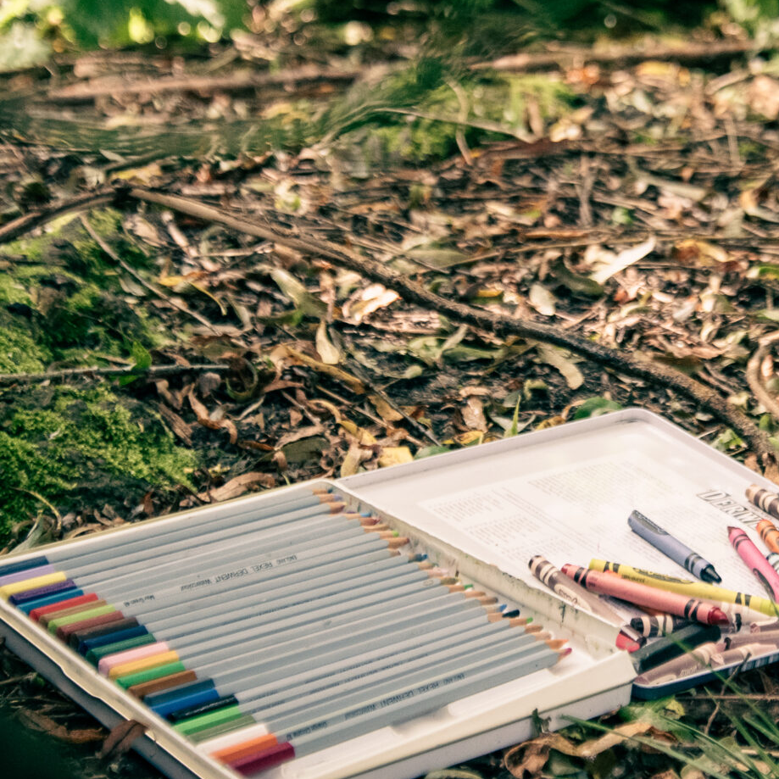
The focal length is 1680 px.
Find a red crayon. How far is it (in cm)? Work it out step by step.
Location: (657, 599)
Edges: (559, 570), (744, 621)
Span in pixels = √((744 - 559)² + (621 - 570)²) = 192 px
Real span ≈ 8.8 cm
Distance from the camera = focal length · real span / span in pixels = 1680 · 8.8 / 192 = 77.0 cm
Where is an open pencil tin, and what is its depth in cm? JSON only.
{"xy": [481, 550], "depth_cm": 80.8}
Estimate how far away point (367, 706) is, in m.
0.687
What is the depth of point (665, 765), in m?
0.694
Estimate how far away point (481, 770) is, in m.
0.678
